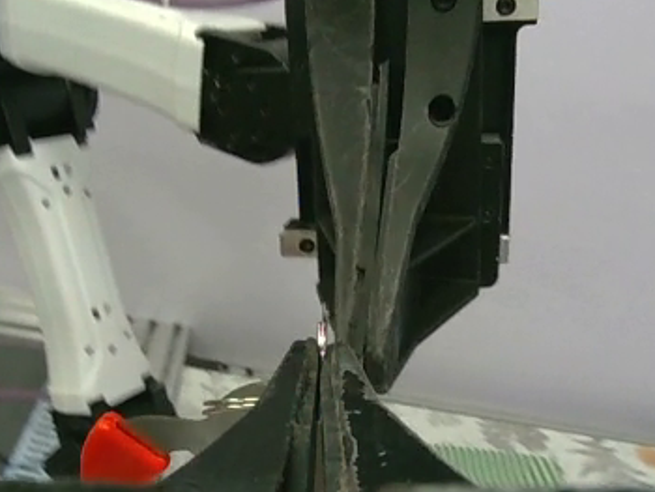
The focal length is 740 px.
<question>What depth does the camera see the point at (519, 77) at in cm? Round it.</question>
<answer>76 centimetres</answer>
<question>What is the true 3D distance from the point at (519, 77) to the point at (120, 68) in cm? Round it.</question>
<answer>48 centimetres</answer>
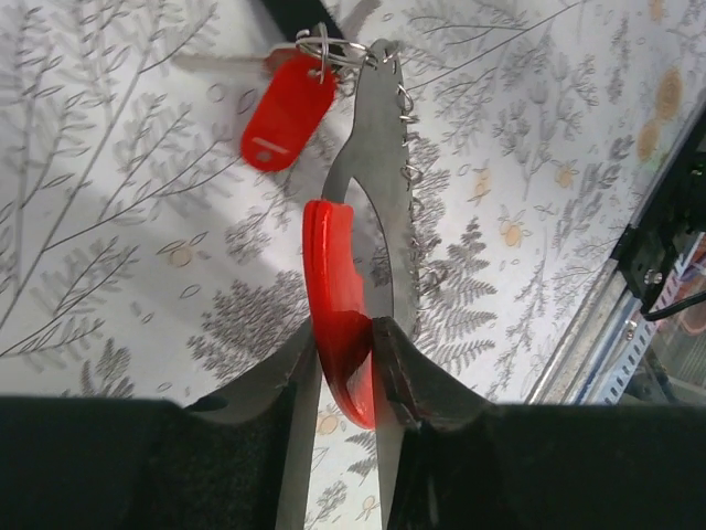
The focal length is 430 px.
<question>What depth does the camera see the point at (115, 486) at in cm? Round it.</question>
<answer>3 centimetres</answer>
<question>What is the true 3D distance from the point at (552, 156) to the point at (172, 241) in cm? Round it.</question>
<answer>23 centimetres</answer>
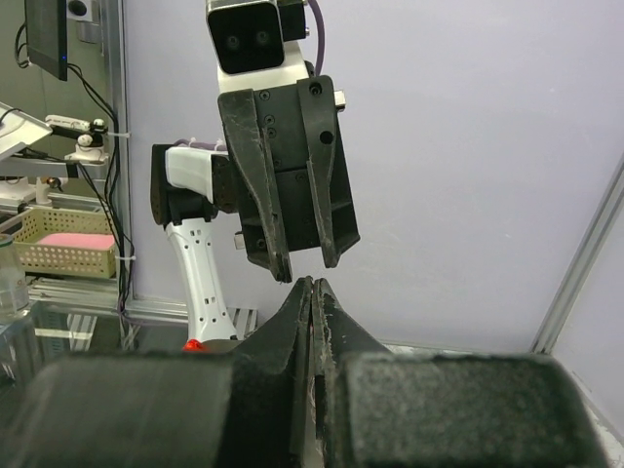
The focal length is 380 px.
<question>What depth does the camera see the point at (596, 135) at in cm? Round it.</question>
<answer>77 centimetres</answer>
<question>What is the true 3D distance from the point at (517, 321) to the point at (378, 257) in cm? Round it.</question>
<answer>40 centimetres</answer>
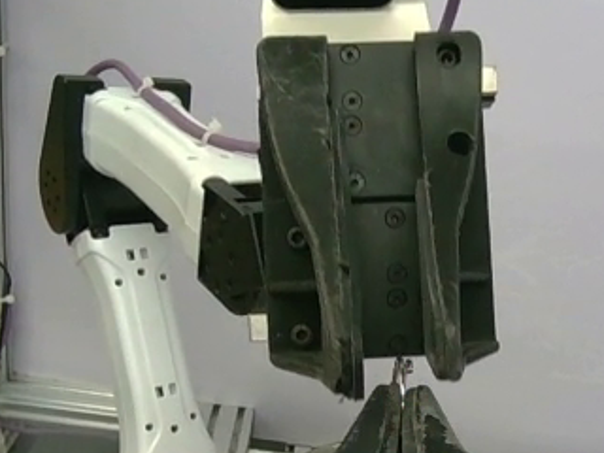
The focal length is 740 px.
<question>What depth does the camera see the point at (469, 212) at in cm? Round it.</question>
<answer>23 centimetres</answer>
<question>What is the true 3D distance from the point at (469, 212) to the point at (601, 369) in cm? Round it.</question>
<answer>72 centimetres</answer>
